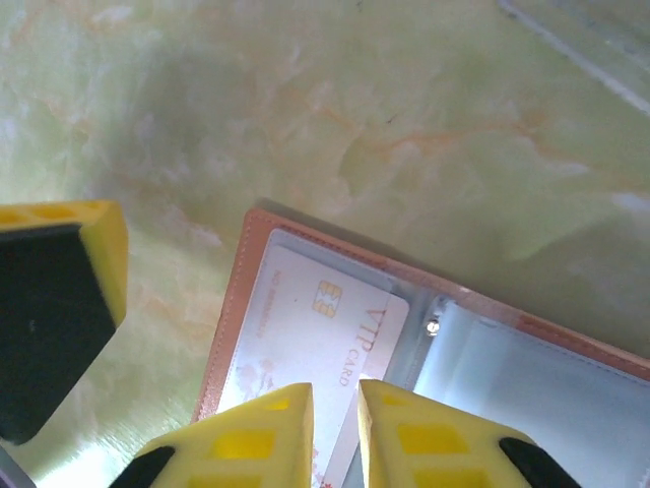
Point (566,332) vs the open pinkish-brown leather card holder at pixel (236,305), which is nearer the lens? Going with point (566,332).
Distance of the silver-white rectangular credit card at pixel (315,315) from the lens? 14.8 cm or so.
I want to know how far the silver-white rectangular credit card at pixel (315,315) is from point (40,23). My estimate is 22.8 cm.
Point (40,23) is how far from the camera? Estimated at 21.9 cm.
Camera-to-point (560,453) range? Looks like 11.6 cm.
Point (529,195) — depth? Estimated at 11.8 cm.
